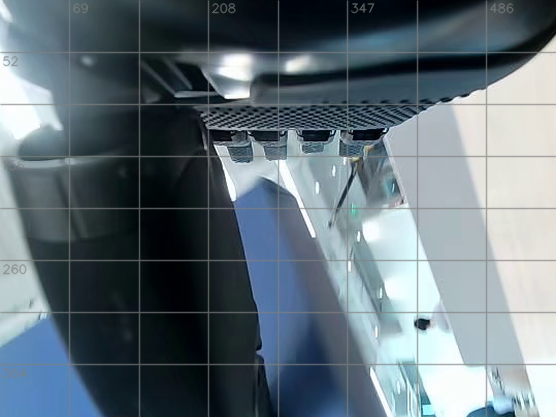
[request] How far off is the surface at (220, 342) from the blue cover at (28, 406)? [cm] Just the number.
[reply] 19.9
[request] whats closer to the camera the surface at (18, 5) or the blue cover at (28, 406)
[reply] surface at (18, 5)
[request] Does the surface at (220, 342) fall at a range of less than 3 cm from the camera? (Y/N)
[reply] N
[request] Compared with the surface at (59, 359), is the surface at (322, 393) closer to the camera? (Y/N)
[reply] Y
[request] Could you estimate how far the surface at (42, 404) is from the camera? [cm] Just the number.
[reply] 18.1
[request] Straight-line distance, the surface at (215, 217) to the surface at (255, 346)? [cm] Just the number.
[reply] 4.4
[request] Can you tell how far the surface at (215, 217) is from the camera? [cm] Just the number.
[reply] 6.5
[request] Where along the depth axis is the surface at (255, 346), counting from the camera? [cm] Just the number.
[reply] 8.8
